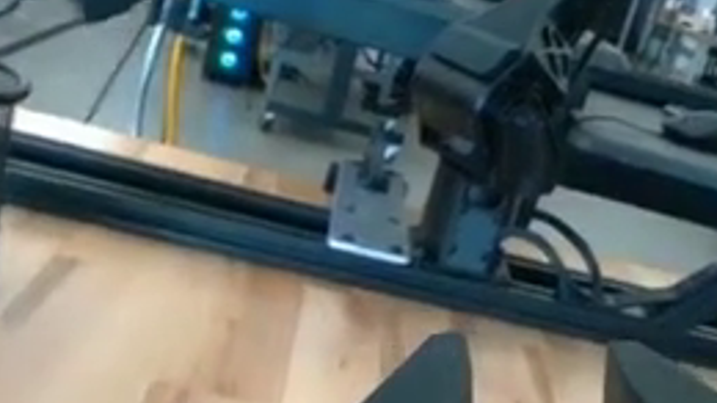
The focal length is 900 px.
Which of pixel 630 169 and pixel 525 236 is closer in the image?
pixel 525 236

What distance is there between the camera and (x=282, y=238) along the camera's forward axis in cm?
53.8

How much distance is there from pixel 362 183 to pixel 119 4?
0.328 meters

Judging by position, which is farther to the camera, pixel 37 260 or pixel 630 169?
pixel 630 169

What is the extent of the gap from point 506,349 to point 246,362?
0.524 ft

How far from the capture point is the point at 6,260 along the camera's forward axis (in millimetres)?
467

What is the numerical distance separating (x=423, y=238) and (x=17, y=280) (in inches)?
9.11

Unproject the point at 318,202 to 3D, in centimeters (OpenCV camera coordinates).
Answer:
(-2.6, 0.1, 65.1)

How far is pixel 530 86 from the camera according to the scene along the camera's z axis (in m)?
0.501

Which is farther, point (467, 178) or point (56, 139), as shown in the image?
point (56, 139)

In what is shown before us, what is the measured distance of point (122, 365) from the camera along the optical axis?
400mm

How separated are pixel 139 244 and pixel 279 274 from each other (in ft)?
0.262

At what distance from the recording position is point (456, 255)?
1.788 ft

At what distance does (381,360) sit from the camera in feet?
1.505

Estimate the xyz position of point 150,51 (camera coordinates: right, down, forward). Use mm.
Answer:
(-212, -155, 962)

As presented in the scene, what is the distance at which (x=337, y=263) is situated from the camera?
1.768 feet

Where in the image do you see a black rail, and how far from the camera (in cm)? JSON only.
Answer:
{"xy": [268, 213], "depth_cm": 57.9}

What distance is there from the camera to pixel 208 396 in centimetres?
39.4
